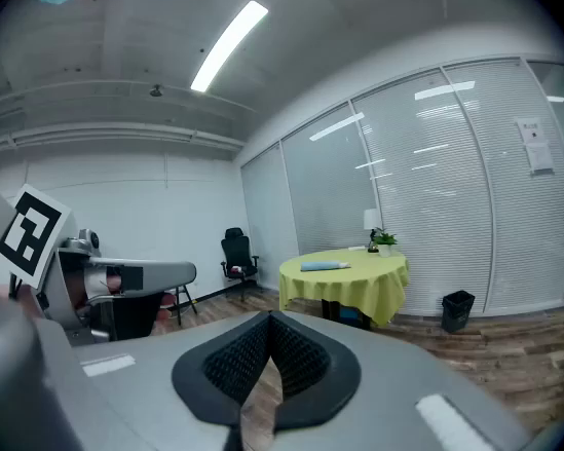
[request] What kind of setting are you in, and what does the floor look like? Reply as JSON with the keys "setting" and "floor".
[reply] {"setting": "indoor office or lab room", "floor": "brown wood-look planks"}
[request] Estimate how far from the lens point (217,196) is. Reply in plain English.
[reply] Along the camera's viewing axis, point (217,196) is 2.69 metres out.
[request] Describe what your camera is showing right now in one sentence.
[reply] Beyond my black gripper fingers and a grey surface is a white-walled room with a round table under a yellow-green cloth, a black office chair, robotic equipment with a black-and-white marker on the left, and tall windows with closed blinds.
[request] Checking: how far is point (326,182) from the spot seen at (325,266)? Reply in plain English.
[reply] The straight-line distance between point (326,182) and the spot seen at (325,266) is 1.14 metres.
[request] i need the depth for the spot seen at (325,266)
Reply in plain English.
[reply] The distance between the lens and the spot seen at (325,266) is 0.99 metres.
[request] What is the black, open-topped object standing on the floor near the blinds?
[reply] A trash bin
